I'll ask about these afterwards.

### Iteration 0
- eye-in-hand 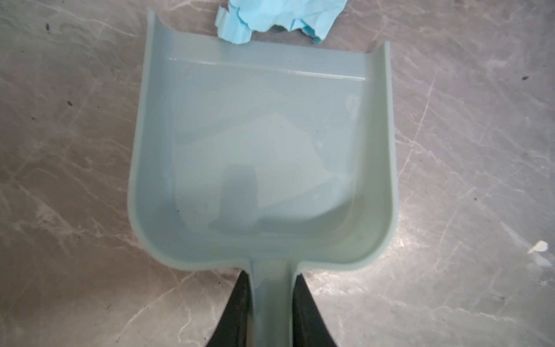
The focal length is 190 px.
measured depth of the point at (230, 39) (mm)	108
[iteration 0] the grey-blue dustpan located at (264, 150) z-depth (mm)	112

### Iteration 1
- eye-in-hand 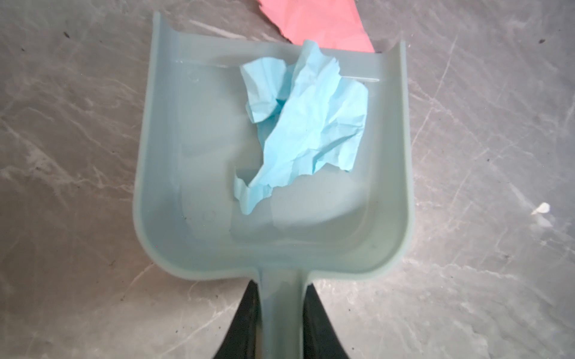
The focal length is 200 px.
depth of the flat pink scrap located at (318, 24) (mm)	115

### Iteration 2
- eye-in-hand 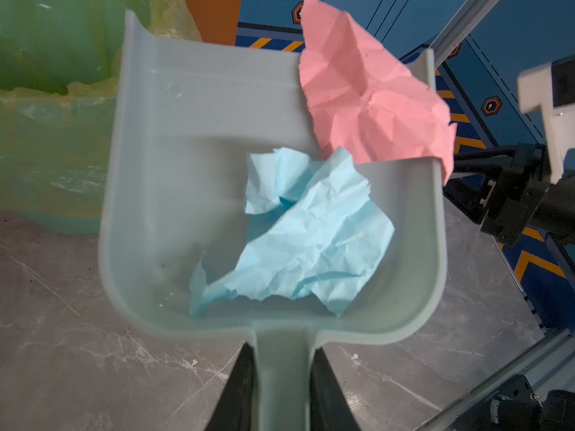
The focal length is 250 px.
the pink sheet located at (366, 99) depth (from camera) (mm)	106
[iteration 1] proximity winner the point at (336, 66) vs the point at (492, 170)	point at (336, 66)
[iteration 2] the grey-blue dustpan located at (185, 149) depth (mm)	110
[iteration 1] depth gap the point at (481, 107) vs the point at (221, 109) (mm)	23
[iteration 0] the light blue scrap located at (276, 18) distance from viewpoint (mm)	108
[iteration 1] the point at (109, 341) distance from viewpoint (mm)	123
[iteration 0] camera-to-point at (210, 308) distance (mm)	125
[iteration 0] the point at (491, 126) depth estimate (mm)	123
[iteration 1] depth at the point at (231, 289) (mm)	126
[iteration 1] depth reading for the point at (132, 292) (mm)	122
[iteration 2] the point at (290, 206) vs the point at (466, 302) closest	point at (290, 206)
